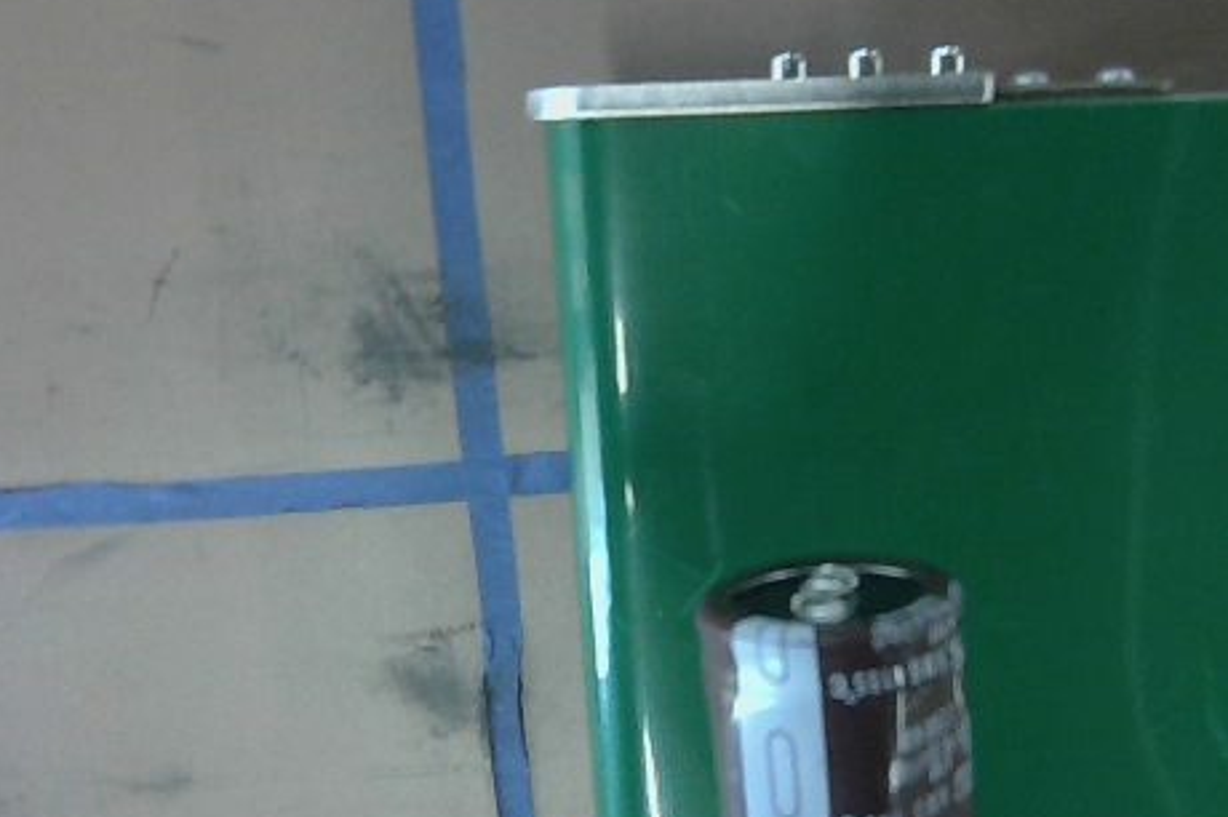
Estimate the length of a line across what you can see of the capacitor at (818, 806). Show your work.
Actual size ≈ 2.9 cm
Edge pixels: (724, 813), (969, 795)
Size in the image = √((969 − 724)² + (813 − 795)²) = 246 px
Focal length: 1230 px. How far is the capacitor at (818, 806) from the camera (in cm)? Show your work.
Depth = focal length × actual size / size in the image = 1230 × 2.9 / 246 = 14.5 cm
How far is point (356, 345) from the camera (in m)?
0.296
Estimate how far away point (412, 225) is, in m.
0.289
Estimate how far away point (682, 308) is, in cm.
23.0
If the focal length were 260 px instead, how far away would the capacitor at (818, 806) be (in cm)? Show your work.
Depth = focal length × actual size / size in the image = 260 × 2.9 / 246 = 3.1 cm
